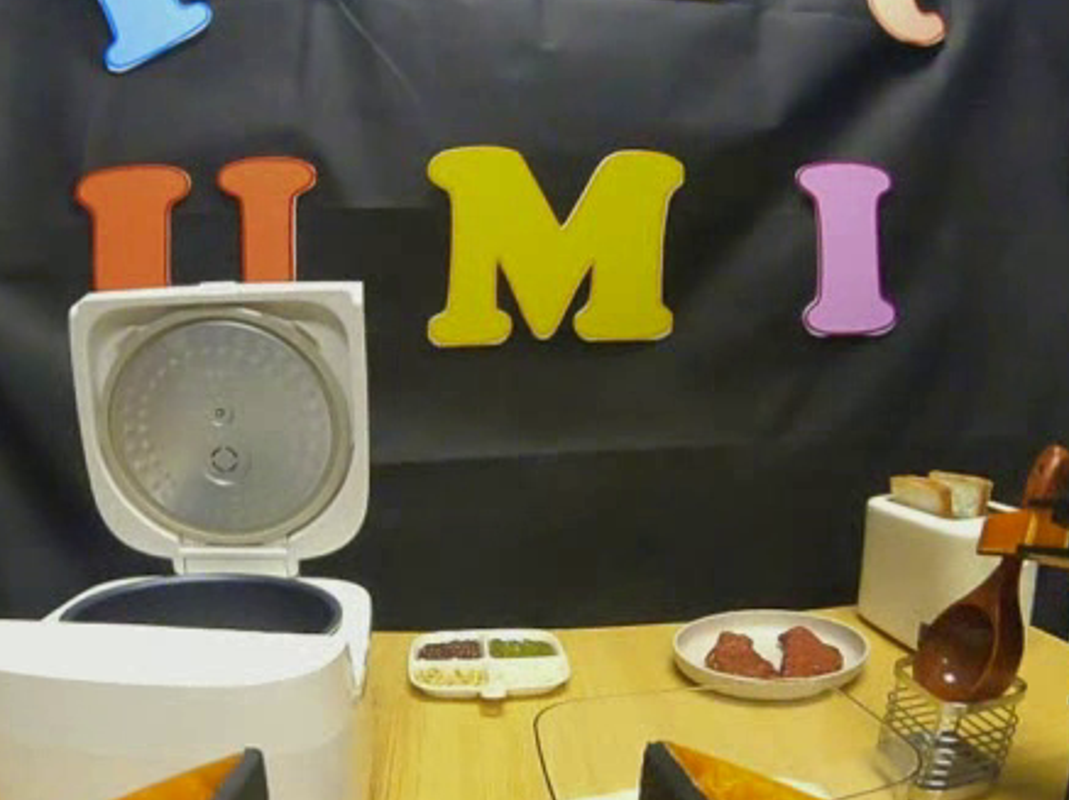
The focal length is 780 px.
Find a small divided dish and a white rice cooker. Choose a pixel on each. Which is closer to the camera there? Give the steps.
Small divided dish: at (488, 661), depth ≈ 70.5 cm
White rice cooker: at (162, 708), depth ≈ 29.8 cm
Comparison: 29.8 < 70.5
Answer: white rice cooker
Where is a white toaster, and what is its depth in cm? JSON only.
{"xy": [925, 556], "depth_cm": 63.6}
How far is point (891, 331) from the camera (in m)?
0.96
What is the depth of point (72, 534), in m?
0.91
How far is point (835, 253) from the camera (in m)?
0.96
